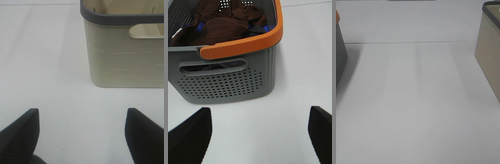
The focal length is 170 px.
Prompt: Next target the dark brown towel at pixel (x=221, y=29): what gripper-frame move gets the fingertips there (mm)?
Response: Left: 88 mm; up: 29 mm; forward: 317 mm.

